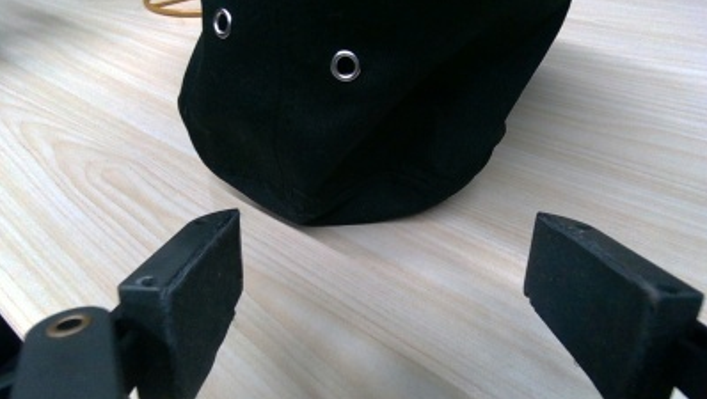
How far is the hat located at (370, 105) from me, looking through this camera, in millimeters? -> 125 mm
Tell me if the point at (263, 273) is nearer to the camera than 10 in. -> Yes
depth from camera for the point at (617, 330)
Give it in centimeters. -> 6.9 cm
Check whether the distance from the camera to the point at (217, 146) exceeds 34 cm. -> No
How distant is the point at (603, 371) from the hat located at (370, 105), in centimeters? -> 9.2 cm
